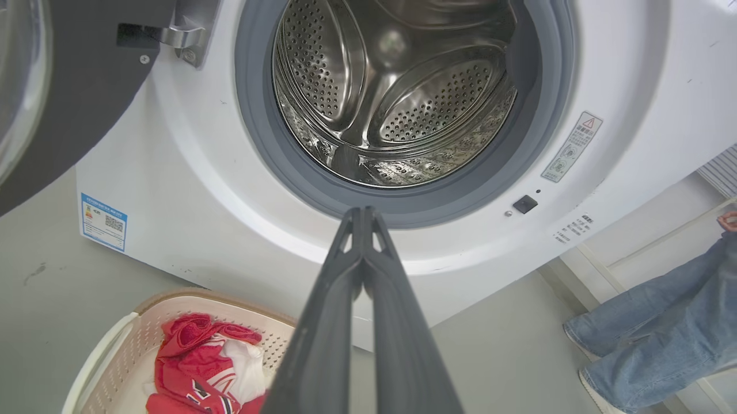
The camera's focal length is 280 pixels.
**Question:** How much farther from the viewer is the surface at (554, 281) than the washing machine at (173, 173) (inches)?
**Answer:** 46.2 in.

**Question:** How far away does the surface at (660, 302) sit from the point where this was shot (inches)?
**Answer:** 43.4 in.

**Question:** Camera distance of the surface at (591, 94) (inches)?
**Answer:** 10.7 in.

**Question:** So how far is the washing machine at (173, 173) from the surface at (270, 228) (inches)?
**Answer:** 5.4 in.

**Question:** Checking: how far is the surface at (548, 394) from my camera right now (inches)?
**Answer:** 35.2 in.

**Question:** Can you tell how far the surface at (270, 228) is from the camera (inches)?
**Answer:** 16.0 in.

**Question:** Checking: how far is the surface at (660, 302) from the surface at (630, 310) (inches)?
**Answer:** 4.4 in.

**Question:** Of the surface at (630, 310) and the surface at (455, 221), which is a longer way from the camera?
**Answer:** The surface at (630, 310).

